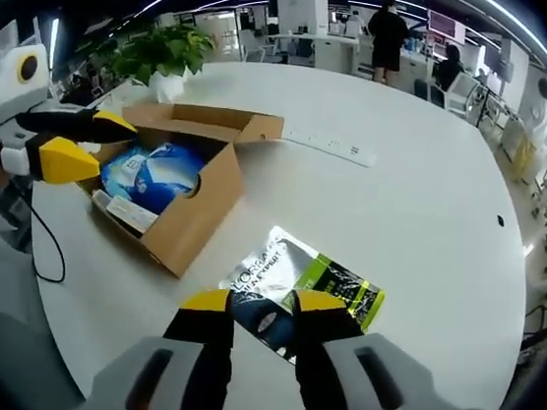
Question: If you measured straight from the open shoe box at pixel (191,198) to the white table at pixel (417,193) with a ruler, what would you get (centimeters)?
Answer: The open shoe box at pixel (191,198) and the white table at pixel (417,193) are 34.0 centimeters apart.

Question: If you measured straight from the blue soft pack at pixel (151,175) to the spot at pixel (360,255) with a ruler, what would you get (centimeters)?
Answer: The blue soft pack at pixel (151,175) and the spot at pixel (360,255) are 27.6 centimeters apart.

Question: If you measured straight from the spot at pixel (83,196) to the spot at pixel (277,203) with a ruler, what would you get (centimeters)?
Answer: The spot at pixel (83,196) and the spot at pixel (277,203) are 43.7 centimeters apart.

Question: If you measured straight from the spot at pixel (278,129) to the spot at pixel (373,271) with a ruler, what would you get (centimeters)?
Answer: The spot at pixel (278,129) and the spot at pixel (373,271) are 26.7 centimeters apart.

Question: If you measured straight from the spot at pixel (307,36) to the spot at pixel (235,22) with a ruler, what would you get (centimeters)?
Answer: The spot at pixel (307,36) and the spot at pixel (235,22) are 321.3 centimeters apart.

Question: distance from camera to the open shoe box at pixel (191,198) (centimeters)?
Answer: From where the picture was taken, the open shoe box at pixel (191,198) is about 19.8 centimeters away.

